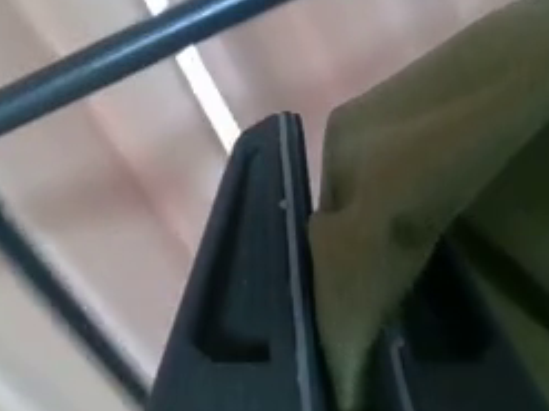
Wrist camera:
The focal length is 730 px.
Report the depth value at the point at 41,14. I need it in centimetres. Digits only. 55.2
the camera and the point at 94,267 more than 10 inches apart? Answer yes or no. Yes
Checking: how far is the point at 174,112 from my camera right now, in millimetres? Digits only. 632
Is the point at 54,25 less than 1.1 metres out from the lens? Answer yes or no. Yes
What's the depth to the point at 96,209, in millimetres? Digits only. 699
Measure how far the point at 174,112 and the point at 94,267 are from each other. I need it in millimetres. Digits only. 209
